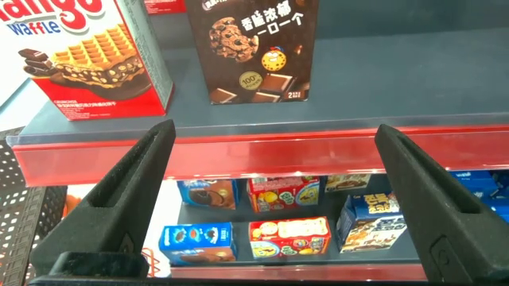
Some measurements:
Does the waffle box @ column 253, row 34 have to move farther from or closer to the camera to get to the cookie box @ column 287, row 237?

farther

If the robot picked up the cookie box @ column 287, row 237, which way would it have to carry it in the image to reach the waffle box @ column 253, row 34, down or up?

up

